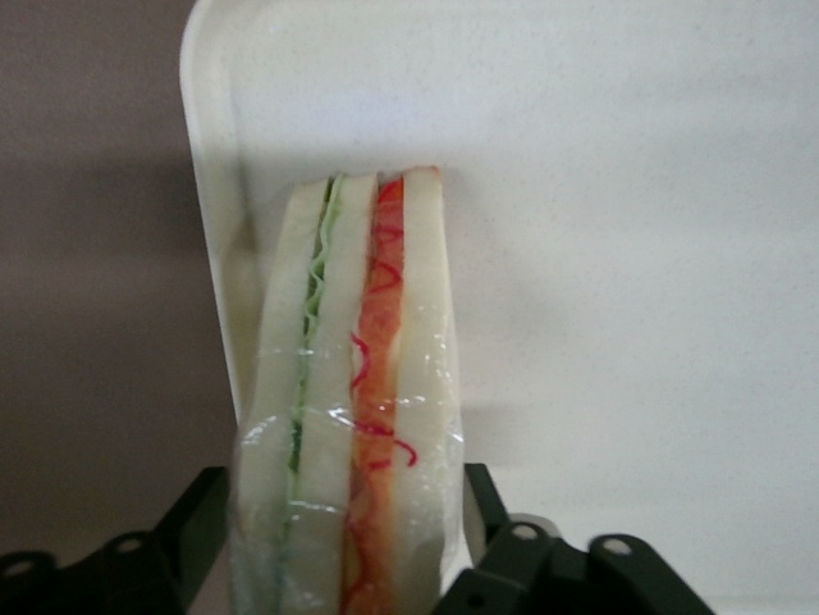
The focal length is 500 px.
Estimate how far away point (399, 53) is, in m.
0.150
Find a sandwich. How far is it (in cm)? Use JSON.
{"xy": [346, 509], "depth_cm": 10.8}
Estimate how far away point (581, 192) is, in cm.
16.5
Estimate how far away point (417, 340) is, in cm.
12.3
